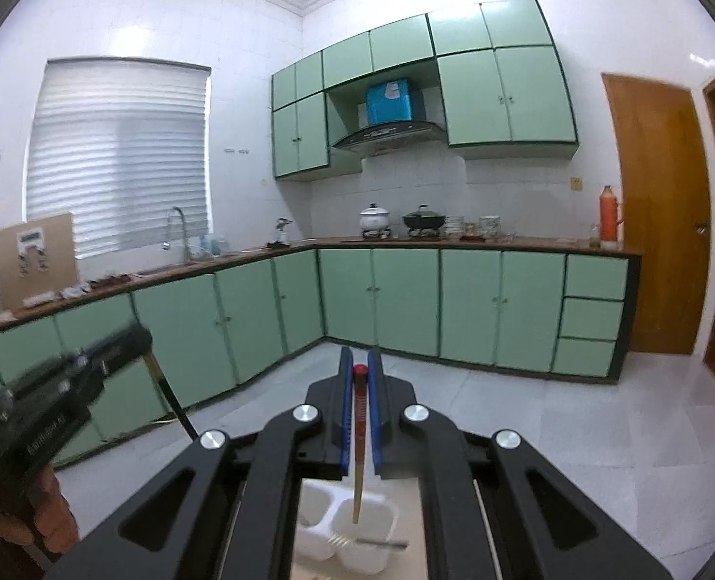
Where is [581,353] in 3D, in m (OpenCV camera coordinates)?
(1.234, 0.361, 1.269)

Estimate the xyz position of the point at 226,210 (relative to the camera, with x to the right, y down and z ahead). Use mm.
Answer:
(-999, -601, 2058)

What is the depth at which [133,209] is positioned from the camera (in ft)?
4.76

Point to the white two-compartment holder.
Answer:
(368, 561)

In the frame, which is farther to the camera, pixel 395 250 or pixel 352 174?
pixel 352 174

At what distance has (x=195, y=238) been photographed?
1861mm

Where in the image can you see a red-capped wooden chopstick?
[358, 445]

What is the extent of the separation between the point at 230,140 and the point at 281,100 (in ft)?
1.97

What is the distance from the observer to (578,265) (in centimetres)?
120.1

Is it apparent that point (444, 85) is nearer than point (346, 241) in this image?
Yes

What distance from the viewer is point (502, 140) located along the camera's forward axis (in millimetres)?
1348

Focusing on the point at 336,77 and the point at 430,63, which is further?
the point at 336,77

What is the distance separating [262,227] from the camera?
7.686 ft

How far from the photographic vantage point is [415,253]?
5.667 feet

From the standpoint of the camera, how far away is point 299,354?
83.90 inches

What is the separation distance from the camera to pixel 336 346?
223.2cm

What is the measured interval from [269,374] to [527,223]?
6.599 feet

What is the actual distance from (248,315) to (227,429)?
0.68 metres

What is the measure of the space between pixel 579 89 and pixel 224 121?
266.0 centimetres
